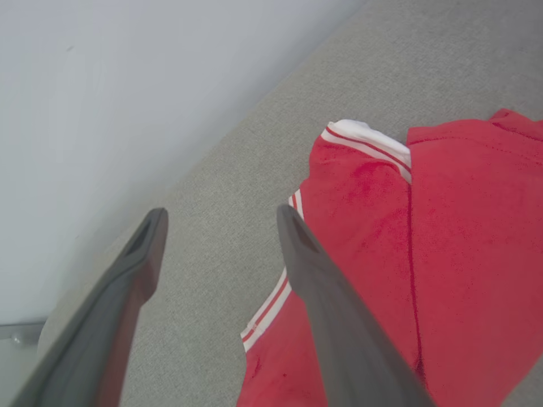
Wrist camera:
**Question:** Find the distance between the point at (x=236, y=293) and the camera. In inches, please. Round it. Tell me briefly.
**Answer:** Looks like 11 in.

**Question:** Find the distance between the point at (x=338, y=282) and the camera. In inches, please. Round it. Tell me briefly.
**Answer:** Looks like 3 in.

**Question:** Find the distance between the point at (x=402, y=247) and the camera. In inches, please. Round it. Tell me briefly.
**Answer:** Looks like 10 in.

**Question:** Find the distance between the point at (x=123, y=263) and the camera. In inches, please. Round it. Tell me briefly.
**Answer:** Looks like 3 in.

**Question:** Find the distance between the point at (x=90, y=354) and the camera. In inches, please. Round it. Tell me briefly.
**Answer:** Looks like 2 in.

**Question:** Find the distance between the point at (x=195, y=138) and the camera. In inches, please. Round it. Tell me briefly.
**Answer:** Looks like 20 in.

